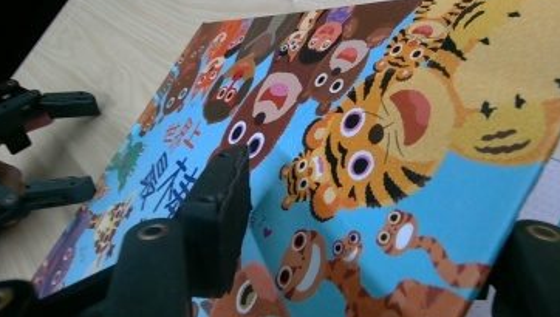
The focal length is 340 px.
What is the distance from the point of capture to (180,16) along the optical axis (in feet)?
1.00

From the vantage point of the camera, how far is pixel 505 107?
6.6cm

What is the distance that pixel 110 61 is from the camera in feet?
1.09

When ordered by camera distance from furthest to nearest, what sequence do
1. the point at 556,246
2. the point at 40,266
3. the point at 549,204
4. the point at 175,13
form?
the point at 175,13
the point at 40,266
the point at 549,204
the point at 556,246

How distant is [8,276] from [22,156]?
0.12 metres

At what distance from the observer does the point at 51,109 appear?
0.959 ft

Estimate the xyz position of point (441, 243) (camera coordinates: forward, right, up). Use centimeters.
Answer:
(6.4, 3.1, -1.6)

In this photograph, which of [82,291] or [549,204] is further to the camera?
[549,204]

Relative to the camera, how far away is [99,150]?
296 mm

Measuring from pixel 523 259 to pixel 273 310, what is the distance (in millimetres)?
57

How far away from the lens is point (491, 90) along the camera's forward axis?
7.0 cm

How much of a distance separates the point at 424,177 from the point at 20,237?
13.91 inches

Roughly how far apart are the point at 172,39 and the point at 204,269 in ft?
0.88

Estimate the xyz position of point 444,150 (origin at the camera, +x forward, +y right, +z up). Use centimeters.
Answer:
(7.1, 3.6, 0.2)

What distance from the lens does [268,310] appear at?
0.288 feet

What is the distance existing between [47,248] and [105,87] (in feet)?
0.48

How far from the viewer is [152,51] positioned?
0.31 metres

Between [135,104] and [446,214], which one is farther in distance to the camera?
[135,104]

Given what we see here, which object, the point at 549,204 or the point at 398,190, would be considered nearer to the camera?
the point at 398,190

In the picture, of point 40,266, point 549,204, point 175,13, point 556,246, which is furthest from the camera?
point 175,13

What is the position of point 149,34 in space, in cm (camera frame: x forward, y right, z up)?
(31.7, -12.2, 11.6)

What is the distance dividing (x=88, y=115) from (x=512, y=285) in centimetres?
33.5

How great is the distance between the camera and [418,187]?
0.07 m
